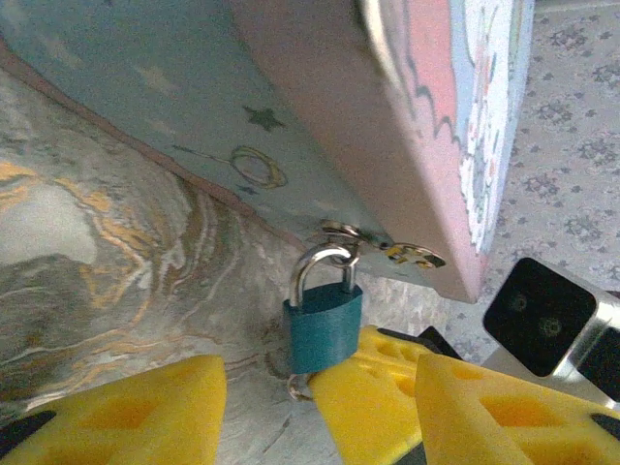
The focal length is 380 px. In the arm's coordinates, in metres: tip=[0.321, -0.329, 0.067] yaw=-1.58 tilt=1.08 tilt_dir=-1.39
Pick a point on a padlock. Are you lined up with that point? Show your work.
Padlock: pixel (324, 314)
Going straight down, the gripper lands at: (175, 326)
Offset right in the image ~ 0.020 m
Offset up in the image ~ 0.006 m
Image right, in the arm's axes = (cos(yaw), sin(yaw)) = (cos(-1.58), sin(-1.58)) = (-0.009, -1.000)
Image up, in the arm's axes = (-sin(yaw), cos(yaw)) = (1.000, -0.009)
Move = offset right * image right + offset up * image up = 0.020 * (-0.009, -1.000) + 0.006 * (1.000, -0.009) = (0.006, -0.020) m
Target = tip + move = (0.321, -0.329) + (0.006, -0.020) = (0.327, -0.349) m
Distance to move = sqrt(0.006**2 + (-0.020)**2) = 0.021 m
Lined up (within 0.02 m)? 0.021 >= 0.02, so no
